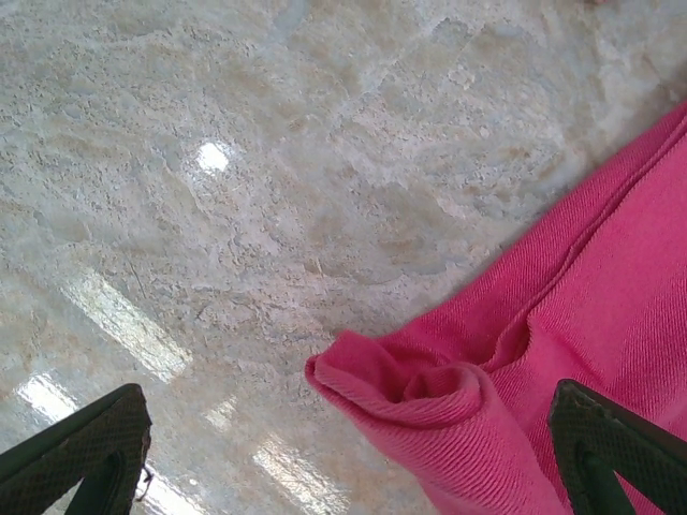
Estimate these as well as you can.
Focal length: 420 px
How far is point [148, 190] from me, looking through this camera (mm)?
Depth: 191 mm.
For this image, is the camera closer to point [392, 240] or not, when compared with point [361, 390]? (yes/no)
no
Report the depth value at point [316, 121]. I need it in mm.
Maybe 204 mm.
How far does point [298, 418] lie from the point of view of this shot (mm)?
I'd say 202 mm.
How far away from the viewer does point [98, 41] sit (mm)?
It's about 187 mm away.
Checking: how far is point [362, 461] from my camera right now (mm)?
Its depth is about 207 mm.
